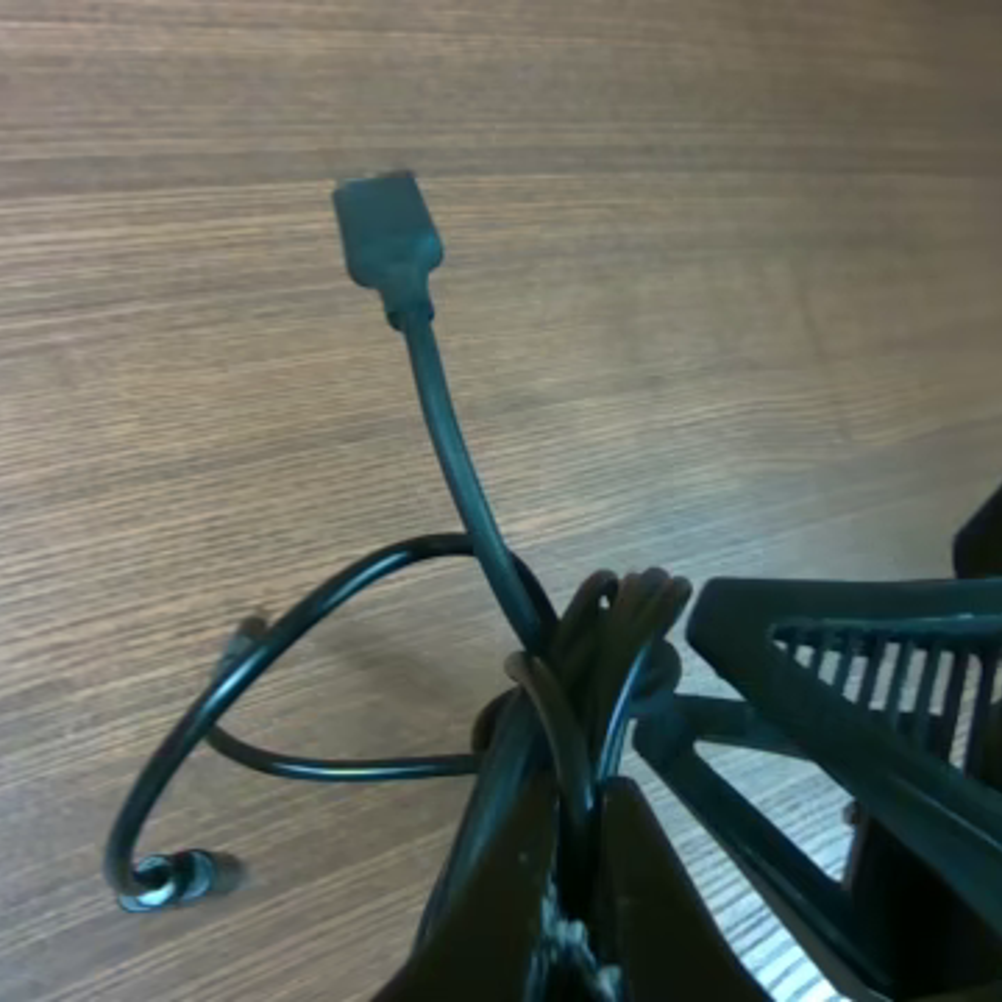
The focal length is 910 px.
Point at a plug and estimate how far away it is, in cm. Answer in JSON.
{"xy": [413, 251], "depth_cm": 12.6}
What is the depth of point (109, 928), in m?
0.247
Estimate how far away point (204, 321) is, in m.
0.301
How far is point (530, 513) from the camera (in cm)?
33.6
